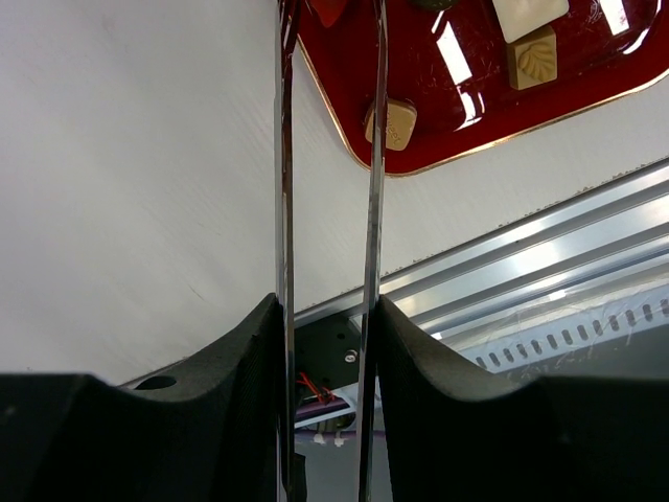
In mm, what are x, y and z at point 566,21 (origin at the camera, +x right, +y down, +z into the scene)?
(109, -110, 192)

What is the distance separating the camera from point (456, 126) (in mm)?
224

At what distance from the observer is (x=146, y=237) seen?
0.972 feet

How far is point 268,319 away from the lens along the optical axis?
115 millimetres

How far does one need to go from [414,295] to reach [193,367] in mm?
236

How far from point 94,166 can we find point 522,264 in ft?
0.955

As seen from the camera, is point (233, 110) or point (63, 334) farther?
point (63, 334)

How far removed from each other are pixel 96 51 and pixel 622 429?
27.6 centimetres

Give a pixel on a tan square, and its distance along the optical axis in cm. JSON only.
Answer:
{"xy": [391, 123], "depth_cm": 21.8}

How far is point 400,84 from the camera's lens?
216 millimetres

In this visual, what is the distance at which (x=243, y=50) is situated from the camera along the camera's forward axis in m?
0.216

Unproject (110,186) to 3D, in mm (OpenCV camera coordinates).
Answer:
(-151, -45, 274)

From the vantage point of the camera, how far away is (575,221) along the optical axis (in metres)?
0.255

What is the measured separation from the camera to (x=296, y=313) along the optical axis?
0.325 m

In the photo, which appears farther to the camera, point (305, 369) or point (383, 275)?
point (305, 369)

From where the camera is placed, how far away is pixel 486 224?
263 mm

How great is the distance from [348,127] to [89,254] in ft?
0.745

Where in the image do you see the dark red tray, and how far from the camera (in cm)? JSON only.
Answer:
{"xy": [439, 94], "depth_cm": 21.7}

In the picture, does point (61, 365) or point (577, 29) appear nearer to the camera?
point (577, 29)
